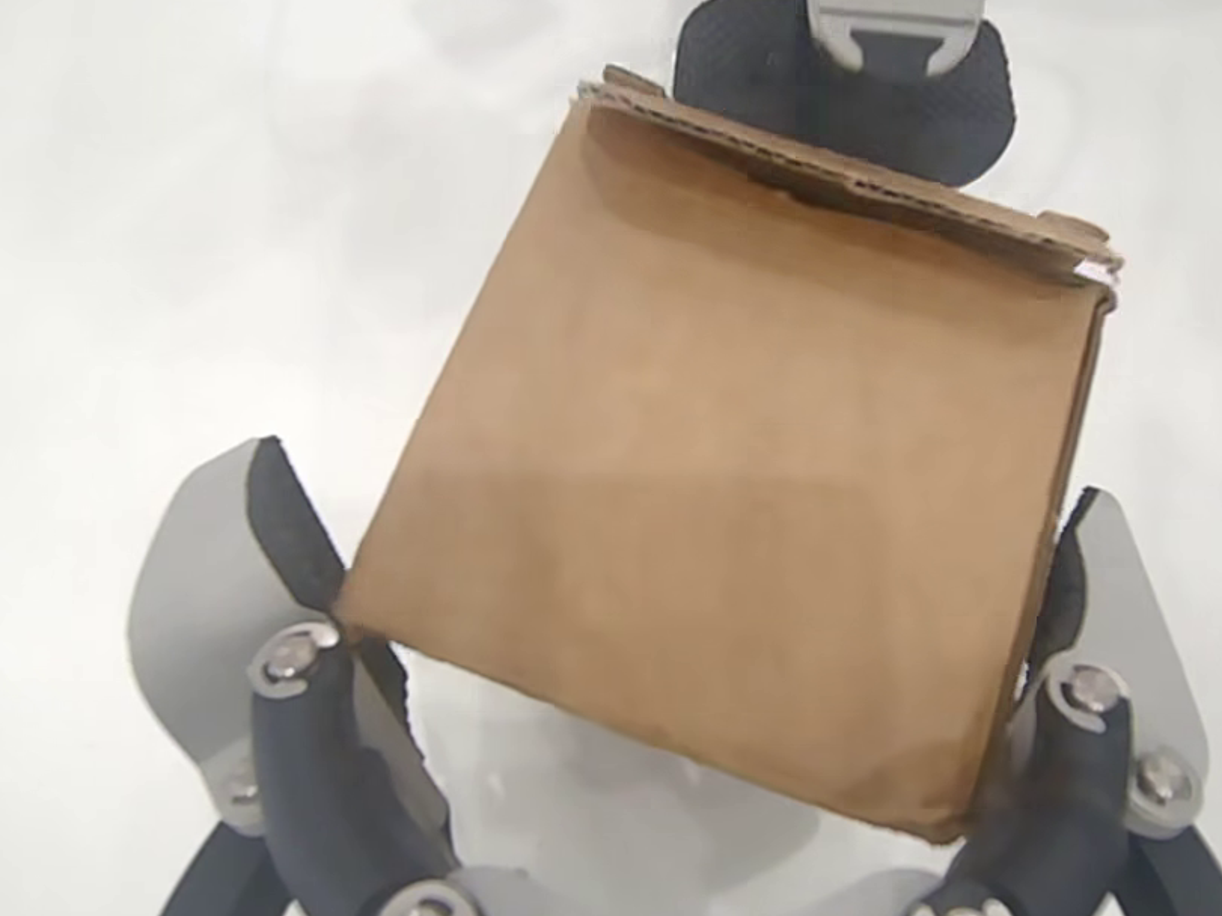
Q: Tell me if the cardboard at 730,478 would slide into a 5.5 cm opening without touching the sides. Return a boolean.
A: False
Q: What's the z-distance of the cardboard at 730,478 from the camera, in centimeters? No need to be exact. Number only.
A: 9
